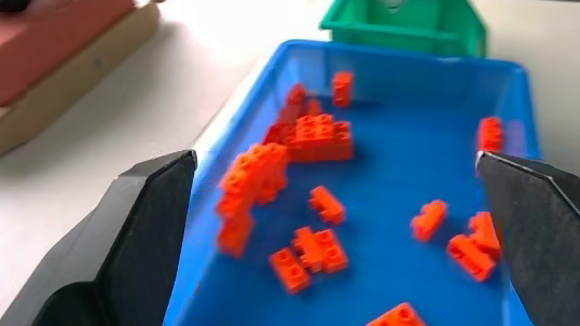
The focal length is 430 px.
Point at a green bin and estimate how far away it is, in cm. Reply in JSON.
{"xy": [426, 18], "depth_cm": 46.7}
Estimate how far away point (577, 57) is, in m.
0.489
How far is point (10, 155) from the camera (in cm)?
42.6
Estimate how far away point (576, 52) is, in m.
0.499
